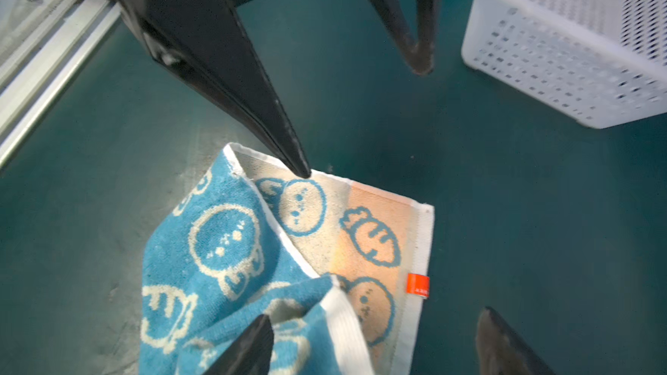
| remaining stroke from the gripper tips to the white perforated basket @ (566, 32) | 17.3 centimetres |
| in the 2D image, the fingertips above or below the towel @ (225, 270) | below |
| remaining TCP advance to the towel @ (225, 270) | 7.1 centimetres |
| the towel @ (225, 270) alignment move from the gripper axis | 9.5 centimetres left; 4.3 centimetres down |
